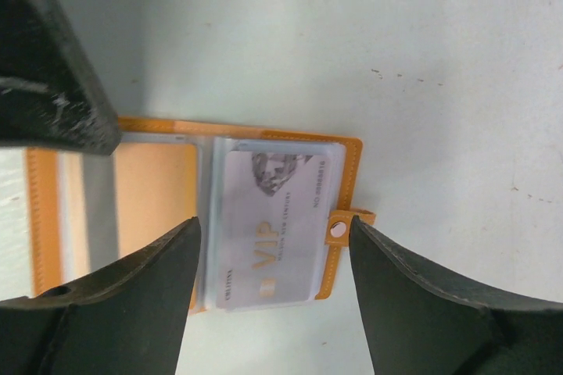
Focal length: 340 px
gripper needs to avoid the card holder at pixel column 123, row 195 — move left or right?
=> Right
In the photo, is the card holder at pixel column 123, row 195 further right or further left than the pale credit card?
=> Left
